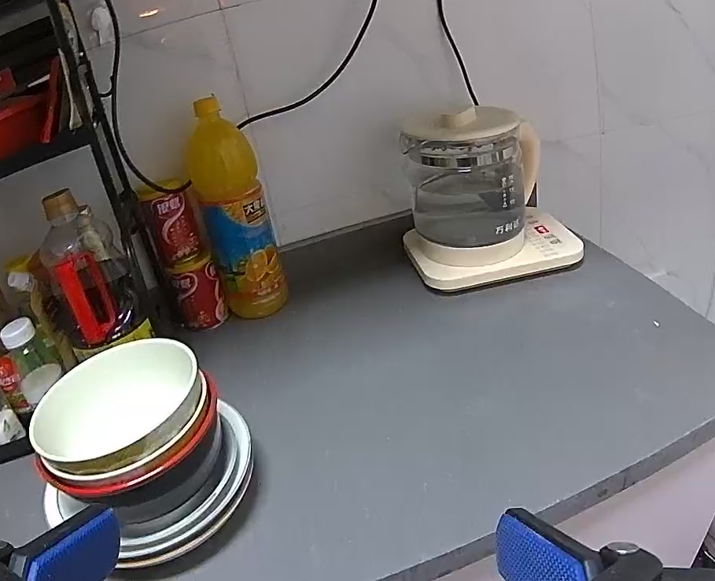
pixel column 189, row 344 or pixel column 50, row 421 in front - Pixel column 50, row 421
closest to lens, pixel column 350, row 563 or pixel column 569, row 395 - Pixel column 350, row 563
Euclidean distance pixel column 569, row 395 to pixel column 289, row 127 - 19.0 inches
pixel column 663, row 256 observed depth - 43.1 inches
distance camera to pixel column 443, row 412 - 21.4 inches
pixel column 289, row 127 z-depth - 29.6 inches
